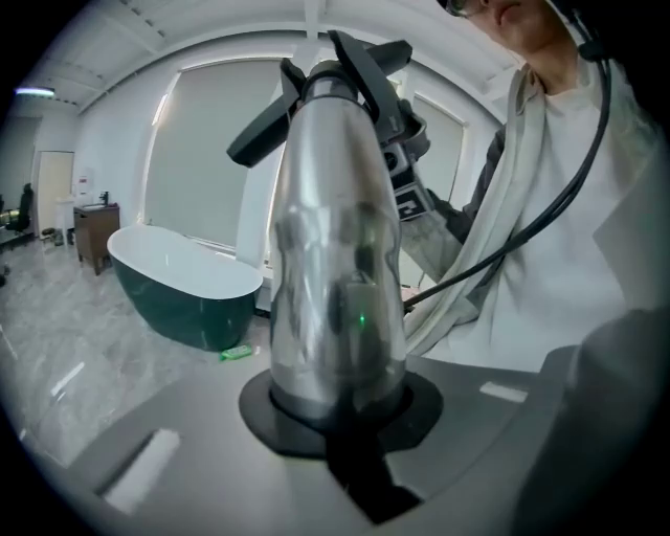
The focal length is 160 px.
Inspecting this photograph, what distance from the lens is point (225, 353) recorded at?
0.911m

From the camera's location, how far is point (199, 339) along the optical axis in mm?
832

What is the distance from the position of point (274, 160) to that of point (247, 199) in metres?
0.402

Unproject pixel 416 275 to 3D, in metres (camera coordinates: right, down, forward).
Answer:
(0.923, 0.121, 1.676)

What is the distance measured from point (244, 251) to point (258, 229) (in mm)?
238

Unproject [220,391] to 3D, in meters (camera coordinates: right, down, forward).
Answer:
(-0.699, 0.768, 0.678)

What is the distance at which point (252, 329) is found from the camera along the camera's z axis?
127.5 centimetres

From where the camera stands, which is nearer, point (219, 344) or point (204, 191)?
point (219, 344)

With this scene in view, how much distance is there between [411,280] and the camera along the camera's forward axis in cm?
169.4

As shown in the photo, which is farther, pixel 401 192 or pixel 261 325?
pixel 261 325

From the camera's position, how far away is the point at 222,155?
3.859ft

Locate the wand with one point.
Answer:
(335, 272)

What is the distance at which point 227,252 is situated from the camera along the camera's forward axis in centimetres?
138.9

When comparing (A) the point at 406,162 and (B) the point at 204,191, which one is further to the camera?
(B) the point at 204,191

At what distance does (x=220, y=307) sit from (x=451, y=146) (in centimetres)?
263.9

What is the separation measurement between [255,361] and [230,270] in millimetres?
704

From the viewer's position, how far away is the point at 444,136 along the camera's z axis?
128.3cm

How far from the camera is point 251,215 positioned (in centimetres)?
123.4
